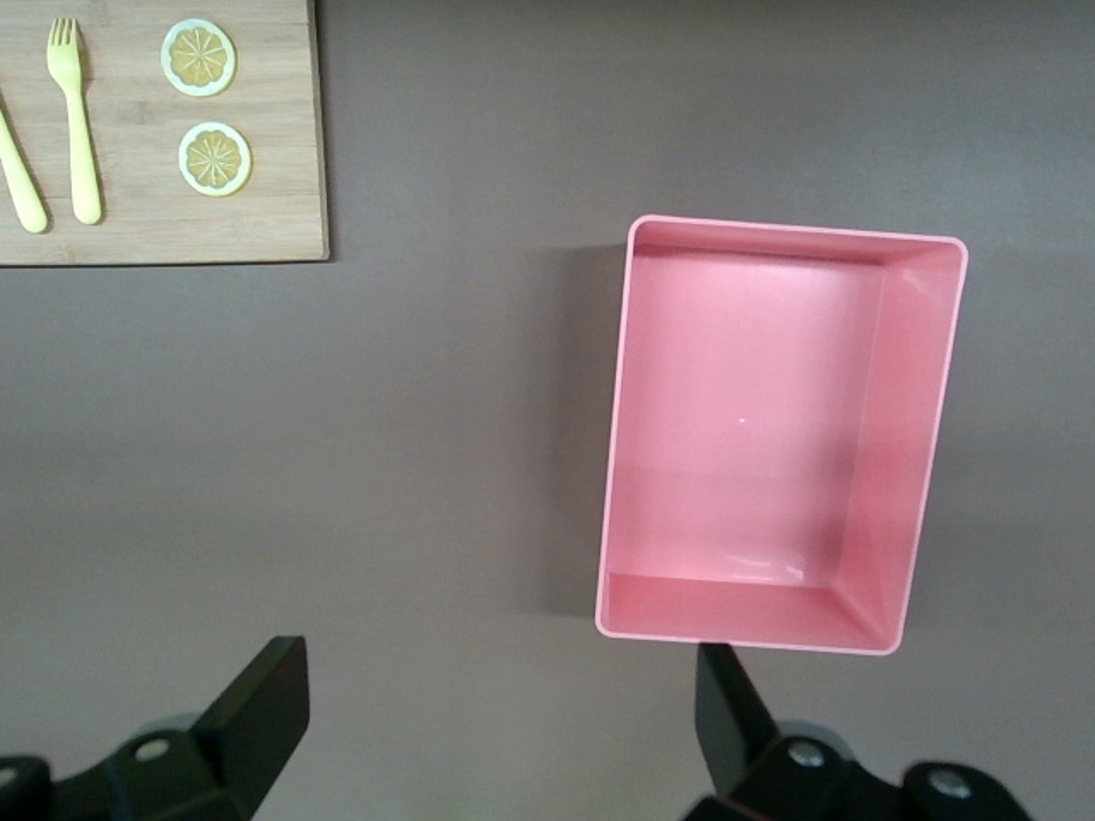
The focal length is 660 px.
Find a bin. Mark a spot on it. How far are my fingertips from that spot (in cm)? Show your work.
Where the fingertips would meet: at (508, 654), depth ≈ 16.4 cm
Bin: at (779, 437), depth ≈ 59.5 cm
Ahead = object depth - fingertip depth = 59.5 - 16.4 = 43.1 cm
Right of the fingertips ≈ 21.5 cm
Down from the fingertips ≈ -3.8 cm
Distance = sqrt(ahead^2 + right^2 + down^2) = sqrt(43.1^2 + 21.5^2 + (-3.8)^2) = 48.3 cm
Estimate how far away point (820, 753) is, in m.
0.10
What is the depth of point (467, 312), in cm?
58.1
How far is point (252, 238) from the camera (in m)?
0.56
